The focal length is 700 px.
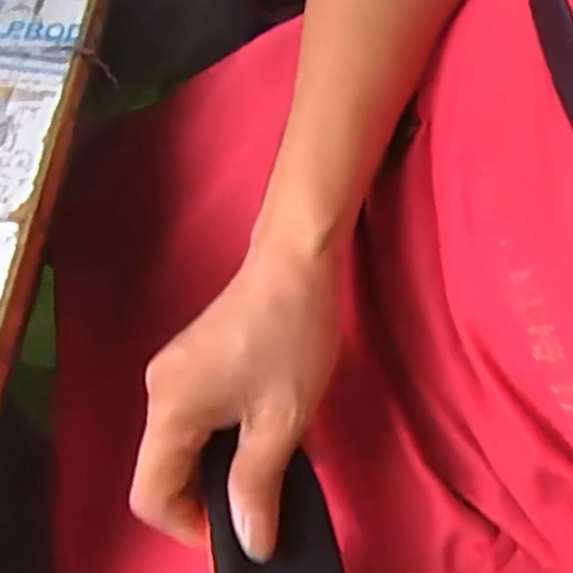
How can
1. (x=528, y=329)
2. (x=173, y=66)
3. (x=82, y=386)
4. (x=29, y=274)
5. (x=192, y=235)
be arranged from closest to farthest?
1. (x=528, y=329)
2. (x=29, y=274)
3. (x=192, y=235)
4. (x=82, y=386)
5. (x=173, y=66)

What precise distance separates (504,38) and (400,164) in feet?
0.27

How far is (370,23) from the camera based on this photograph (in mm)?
333

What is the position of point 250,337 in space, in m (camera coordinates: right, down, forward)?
(-0.015, 0.020, 0.283)

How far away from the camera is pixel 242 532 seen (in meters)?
0.29

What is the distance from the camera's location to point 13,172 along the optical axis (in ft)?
1.31

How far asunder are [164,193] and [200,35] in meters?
0.42

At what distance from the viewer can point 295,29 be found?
18.98 inches

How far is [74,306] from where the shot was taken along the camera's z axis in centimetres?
55.1

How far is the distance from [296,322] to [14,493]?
529 mm

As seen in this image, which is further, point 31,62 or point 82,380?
point 82,380

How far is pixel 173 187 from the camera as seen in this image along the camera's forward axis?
0.51m

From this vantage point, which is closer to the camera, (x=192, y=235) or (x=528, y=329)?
(x=528, y=329)

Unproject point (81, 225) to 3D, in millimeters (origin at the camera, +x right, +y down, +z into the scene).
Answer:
(-154, -47, 527)

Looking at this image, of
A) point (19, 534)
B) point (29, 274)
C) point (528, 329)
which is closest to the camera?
point (528, 329)

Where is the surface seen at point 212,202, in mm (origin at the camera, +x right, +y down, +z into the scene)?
(-52, -60, 495)

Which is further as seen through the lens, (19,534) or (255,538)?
(19,534)

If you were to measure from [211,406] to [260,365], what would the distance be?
0.081 feet

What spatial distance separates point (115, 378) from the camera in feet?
1.77

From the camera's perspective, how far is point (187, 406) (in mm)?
281

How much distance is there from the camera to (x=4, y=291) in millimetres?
374

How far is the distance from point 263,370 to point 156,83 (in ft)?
1.95

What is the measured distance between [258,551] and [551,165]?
18.6cm
